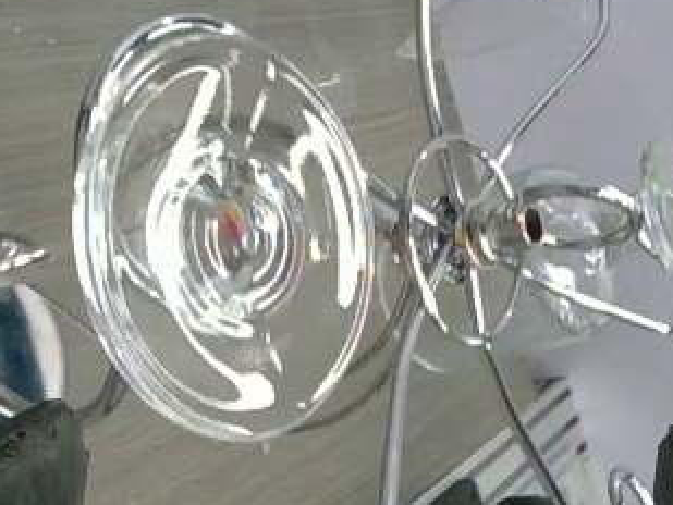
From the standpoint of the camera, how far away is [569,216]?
0.242m

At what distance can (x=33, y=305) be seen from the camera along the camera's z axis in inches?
19.41

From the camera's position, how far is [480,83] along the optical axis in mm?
897

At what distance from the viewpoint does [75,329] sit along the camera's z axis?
53.2 centimetres

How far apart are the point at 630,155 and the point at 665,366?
19.9cm

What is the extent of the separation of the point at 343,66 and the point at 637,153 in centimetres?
27.3

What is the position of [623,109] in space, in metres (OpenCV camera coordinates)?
(0.254, -0.125, 0.824)

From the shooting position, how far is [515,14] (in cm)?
86.2

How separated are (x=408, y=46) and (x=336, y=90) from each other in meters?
0.116

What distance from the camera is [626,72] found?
2.675 ft

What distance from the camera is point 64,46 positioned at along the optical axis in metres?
0.568

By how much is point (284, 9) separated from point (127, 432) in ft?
1.139

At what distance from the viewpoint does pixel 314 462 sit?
65.2 centimetres

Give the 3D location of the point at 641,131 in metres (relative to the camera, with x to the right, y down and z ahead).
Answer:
(0.268, -0.105, 0.819)

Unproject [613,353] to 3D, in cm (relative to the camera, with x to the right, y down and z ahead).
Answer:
(26.6, 9.7, 88.4)

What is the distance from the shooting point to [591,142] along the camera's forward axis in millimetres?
848
